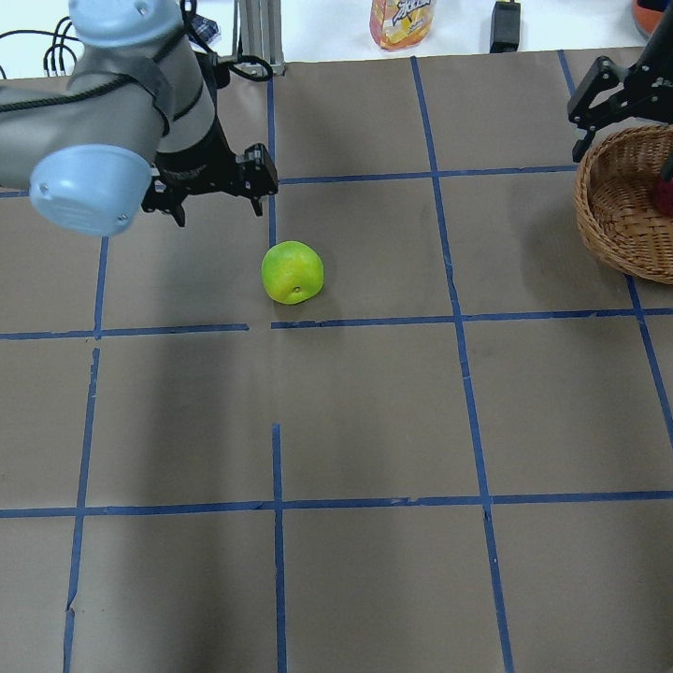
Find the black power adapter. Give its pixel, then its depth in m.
(505, 14), 1.184 m
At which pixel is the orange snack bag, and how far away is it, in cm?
(394, 24), 113.9 cm
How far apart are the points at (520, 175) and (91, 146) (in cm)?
72.6
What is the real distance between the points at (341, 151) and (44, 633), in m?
0.76
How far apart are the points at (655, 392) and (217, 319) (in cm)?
56.9
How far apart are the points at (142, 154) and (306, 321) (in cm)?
45.5
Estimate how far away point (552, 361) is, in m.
0.84
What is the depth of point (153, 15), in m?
0.46
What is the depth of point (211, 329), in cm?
88.6
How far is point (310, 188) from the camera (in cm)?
97.7
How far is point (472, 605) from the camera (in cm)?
73.0
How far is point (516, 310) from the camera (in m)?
0.87
